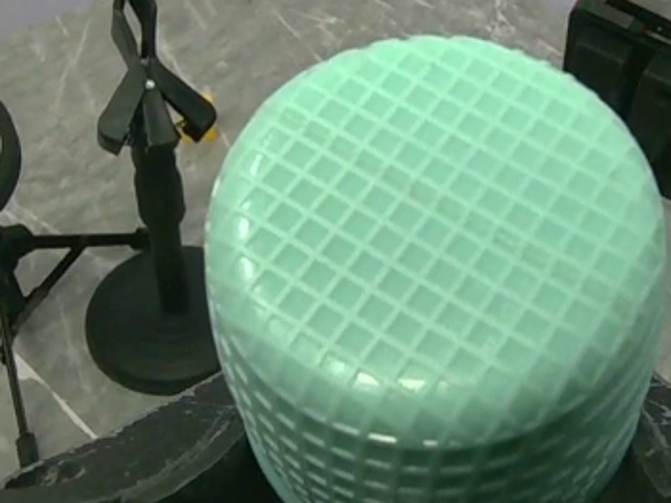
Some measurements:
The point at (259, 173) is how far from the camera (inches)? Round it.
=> 3 inches
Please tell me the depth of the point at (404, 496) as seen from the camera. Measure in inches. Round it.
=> 3 inches
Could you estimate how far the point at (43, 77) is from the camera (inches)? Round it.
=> 28 inches
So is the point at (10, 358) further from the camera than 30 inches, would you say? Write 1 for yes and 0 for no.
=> 0
